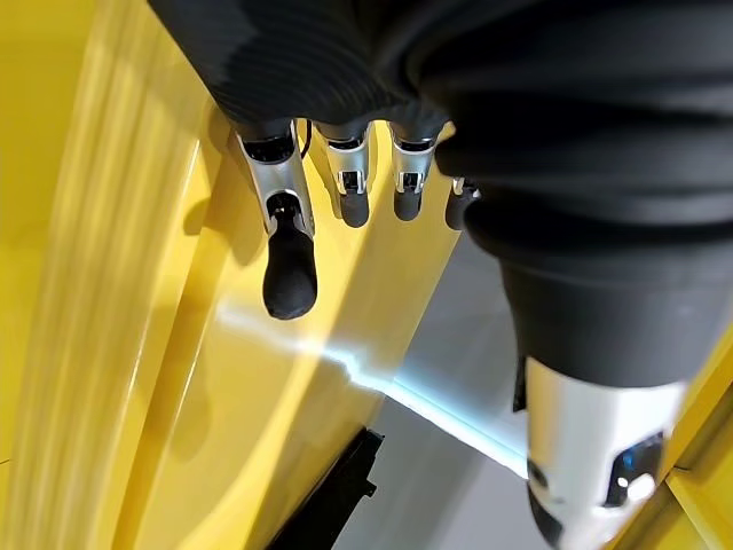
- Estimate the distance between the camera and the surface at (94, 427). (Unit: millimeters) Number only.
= 128
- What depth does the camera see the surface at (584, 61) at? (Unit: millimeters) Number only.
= 40
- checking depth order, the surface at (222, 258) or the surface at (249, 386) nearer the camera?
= surface at (222, 258)
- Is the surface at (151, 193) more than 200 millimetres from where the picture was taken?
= no
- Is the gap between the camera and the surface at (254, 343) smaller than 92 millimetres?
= no
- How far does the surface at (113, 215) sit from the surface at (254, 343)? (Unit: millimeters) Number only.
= 96
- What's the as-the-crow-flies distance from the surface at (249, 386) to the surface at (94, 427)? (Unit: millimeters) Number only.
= 81
